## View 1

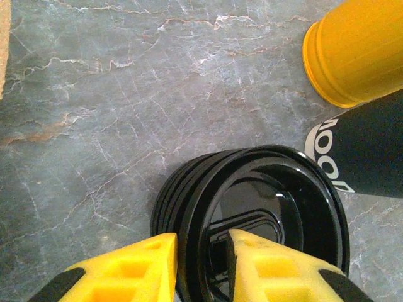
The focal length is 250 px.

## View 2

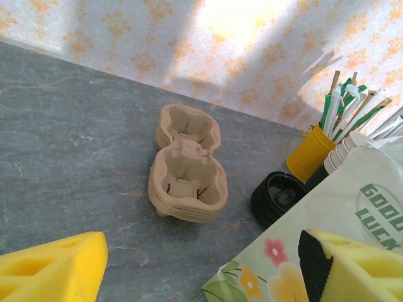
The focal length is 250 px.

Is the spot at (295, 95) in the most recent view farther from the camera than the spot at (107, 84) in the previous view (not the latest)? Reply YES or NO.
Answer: YES
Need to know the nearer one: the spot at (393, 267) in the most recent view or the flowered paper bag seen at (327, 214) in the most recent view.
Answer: the spot at (393, 267) in the most recent view
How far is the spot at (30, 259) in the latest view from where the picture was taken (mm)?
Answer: 72 millimetres
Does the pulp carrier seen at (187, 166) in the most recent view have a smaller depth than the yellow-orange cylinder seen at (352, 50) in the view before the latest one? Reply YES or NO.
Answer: NO
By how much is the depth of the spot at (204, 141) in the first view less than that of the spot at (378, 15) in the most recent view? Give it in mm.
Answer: 373 millimetres
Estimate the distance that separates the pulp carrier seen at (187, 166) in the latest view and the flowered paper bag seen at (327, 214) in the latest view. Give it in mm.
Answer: 235 millimetres
